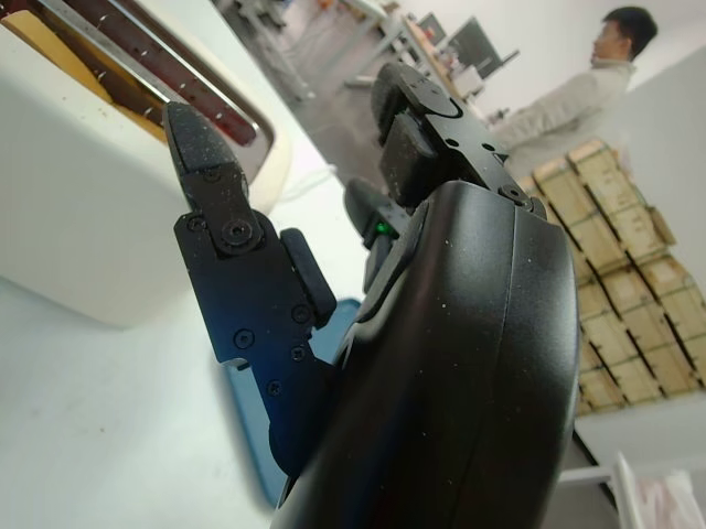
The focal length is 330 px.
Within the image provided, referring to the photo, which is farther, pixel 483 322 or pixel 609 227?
pixel 609 227

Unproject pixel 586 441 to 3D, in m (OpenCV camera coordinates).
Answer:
(2.402, 1.795, 3.250)

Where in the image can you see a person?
(573, 95)

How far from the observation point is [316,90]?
294.1cm

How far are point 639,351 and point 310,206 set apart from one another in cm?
365.4

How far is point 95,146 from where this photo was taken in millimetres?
133

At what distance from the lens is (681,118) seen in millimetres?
2504

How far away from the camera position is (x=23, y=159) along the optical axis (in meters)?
0.14

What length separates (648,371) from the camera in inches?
112.47

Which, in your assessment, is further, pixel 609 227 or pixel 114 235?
pixel 609 227

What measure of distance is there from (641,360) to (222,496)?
384.5 centimetres

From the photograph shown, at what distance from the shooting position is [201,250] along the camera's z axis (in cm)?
7.5

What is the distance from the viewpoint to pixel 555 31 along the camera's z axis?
112.81 inches

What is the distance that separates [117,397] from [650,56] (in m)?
3.90

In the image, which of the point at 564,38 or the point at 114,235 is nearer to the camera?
the point at 114,235

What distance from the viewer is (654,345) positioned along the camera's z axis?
278.9 centimetres

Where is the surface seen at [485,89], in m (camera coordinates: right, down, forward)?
(1.398, -1.683, 3.266)

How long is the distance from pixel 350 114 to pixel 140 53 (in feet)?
10.41

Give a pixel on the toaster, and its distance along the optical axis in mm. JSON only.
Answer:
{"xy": [76, 211], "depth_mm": 157}
